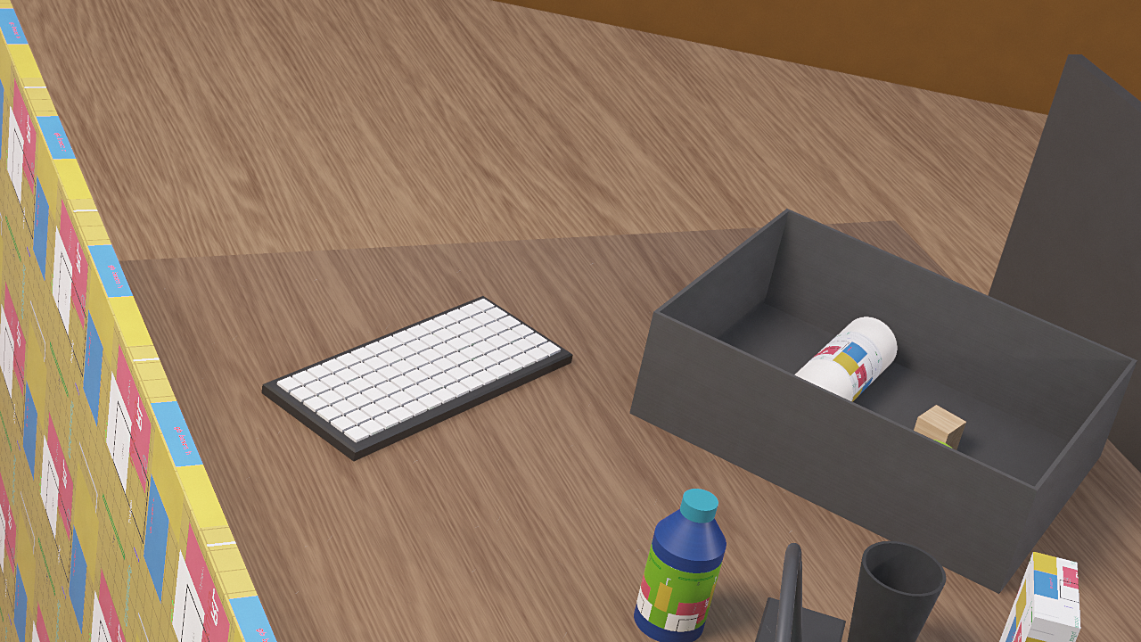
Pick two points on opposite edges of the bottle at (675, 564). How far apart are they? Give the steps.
Physical size ≈ 6.0 cm
Endpoints: (648, 557), (717, 575)
Apparent size = √((717 − 648)² + (575 − 557)²) = 71 px
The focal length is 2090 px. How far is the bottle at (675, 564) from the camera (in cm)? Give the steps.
Depth = focal length × physical size ÷ apparent size = 2090 × 6.0 ÷ 71 = 176.6 cm
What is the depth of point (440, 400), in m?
2.005
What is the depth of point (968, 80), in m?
4.807
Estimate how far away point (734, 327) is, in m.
2.244
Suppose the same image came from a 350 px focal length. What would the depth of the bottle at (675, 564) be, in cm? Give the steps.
Depth = focal length × physical size ÷ apparent size = 350 × 6.0 ÷ 71 = 29.6 cm
